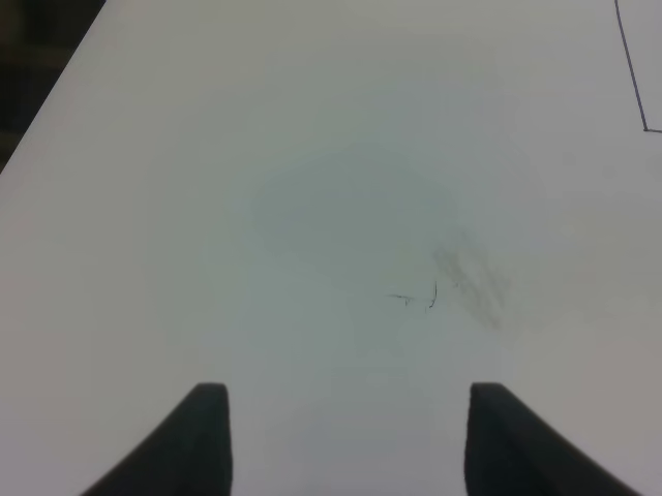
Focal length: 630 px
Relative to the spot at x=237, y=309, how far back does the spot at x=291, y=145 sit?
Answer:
2.9 inches
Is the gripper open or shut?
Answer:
The gripper is open, with its fingers apart.
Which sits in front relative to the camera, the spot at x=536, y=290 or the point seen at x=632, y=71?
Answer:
the spot at x=536, y=290
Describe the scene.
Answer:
A pale, mostly bare surface fills most of the view, with a few small dark marks and a grey smudge near the middle. Thin dark lines meet at a corner at the top right, and a dark area lies beyond the surface's edge at the top left. Two dark gripper fingers show at the bottom.
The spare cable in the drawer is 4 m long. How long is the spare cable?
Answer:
4 m
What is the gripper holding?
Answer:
Nothing.
